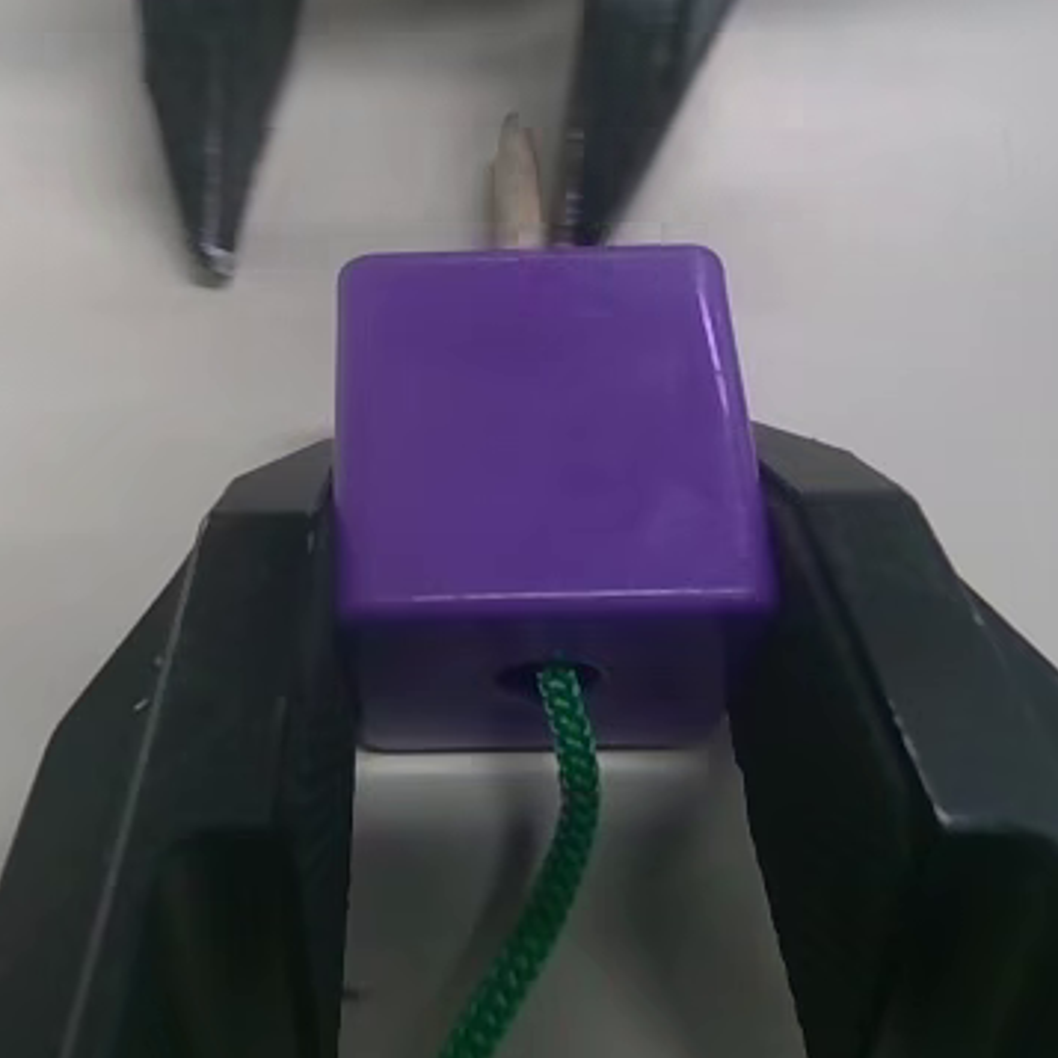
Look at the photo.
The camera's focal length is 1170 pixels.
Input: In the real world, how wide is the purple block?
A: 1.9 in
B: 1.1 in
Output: B: 1.1 in
